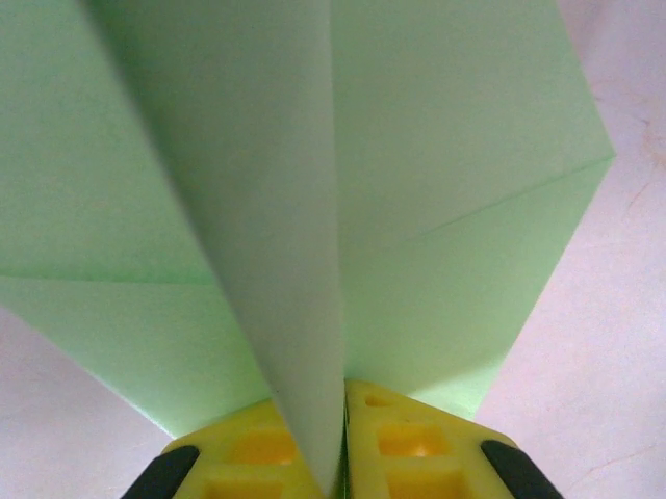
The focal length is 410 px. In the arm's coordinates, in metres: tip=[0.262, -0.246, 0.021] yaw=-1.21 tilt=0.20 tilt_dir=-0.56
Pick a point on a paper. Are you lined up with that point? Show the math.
Paper: pixel (447, 156)
Going straight down, the gripper lands at: (338, 395)
Gap right in the image ≈ 0.022 m
Gap up in the image ≈ 0.054 m
Image right, in the arm's axes = (cos(yaw), sin(yaw)) = (cos(-1.21), sin(-1.21)) = (0.353, -0.936)
Image up, in the arm's axes = (-sin(yaw), cos(yaw)) = (0.936, 0.353)
Move = gap right × image right + gap up × image up = 0.022 × (0.353, -0.936) + 0.054 × (0.936, 0.353) = (0.058, -0.002) m
Target = tip + move = (0.262, -0.246) + (0.058, -0.002) = (0.320, -0.248) m
Length of the move = √(0.058² + (-0.002)²) = 0.058 m
Lined up (within 0.02 m)? 0.058 ≥ 0.02, so no
